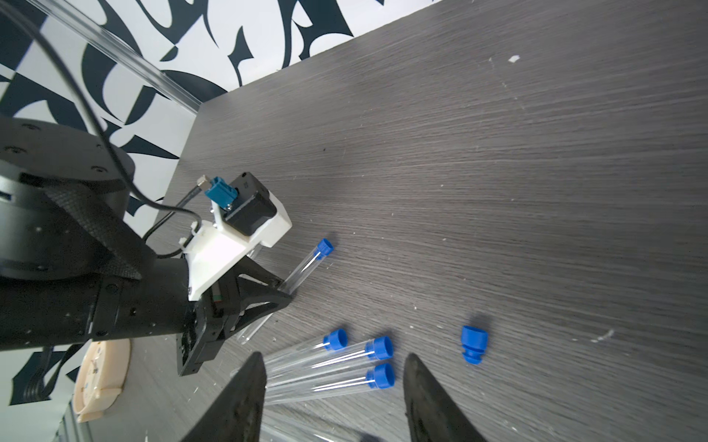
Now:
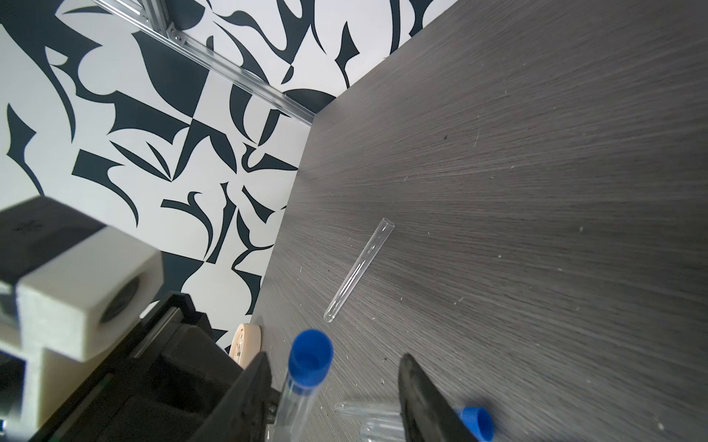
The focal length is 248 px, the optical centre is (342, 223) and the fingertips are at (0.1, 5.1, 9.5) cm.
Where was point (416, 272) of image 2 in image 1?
[301, 250]
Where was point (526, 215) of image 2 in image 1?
[368, 206]
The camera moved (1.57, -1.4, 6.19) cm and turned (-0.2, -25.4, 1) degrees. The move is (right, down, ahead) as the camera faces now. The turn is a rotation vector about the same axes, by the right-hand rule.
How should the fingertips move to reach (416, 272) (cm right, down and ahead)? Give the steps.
Same point in image 1: (301, 250)
Lens distortion: small
Without the rotation = (301, 250) rotated by (0.2, 25.4, -1) degrees = (414, 250)
Parallax in y = 250 - 272 = -22 px
Pixels from centre = 250 - 223 = 27 px
Depth = (focal length * move down - pixels from centre * move ahead) / parallax = (248 * (-1.4) - 27 * 6.19) / (-22) = (-347.2 - 167.13) / (-22) = -514.33 / (-22) = 23.4 cm
Right of the camera: about 7.1 cm
Down from the camera: about 4.4 cm
Offset = (right, down, depth) - fingertips = (7.1, 4.4, 23.4) - (0.1, 5.1, 9.5) = (7.0, -0.7, 13.9) cm
Would closing now pinch that exact spot? no
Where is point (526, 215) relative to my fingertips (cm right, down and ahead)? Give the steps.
Same point in image 1: (368, 206)
Lens distortion: small
Without the rotation = (368, 206) rotated by (0.2, 25.4, -1) degrees = (493, 201)
Parallax in x = 493 - 526 = -33 px
Pixels from centre = 493 - 342 = 151 px
Depth = (focal length * move right - pixels from centre * move ahead) / parallax = (248 * 1.57 - 151 * 6.19) / (-33) = (389.36 - 934.69) / (-33) = -545.33 / (-33) = 16.5 cm
Right of the camera = (x - centre x) * depth / focal length = (526 - 342) * 16.5 / 248 = 12.2 cm
Down from the camera = (y - centre y) * depth / focal length = (215 - 223) * 16.5 / 248 = -0.5 cm
Offset = (right, down, depth) - fingertips = (12.2, -0.5, 16.5) - (0.1, 5.1, 9.5) = (12.1, -5.6, 7.0) cm
Would closing now pinch that exact spot? no
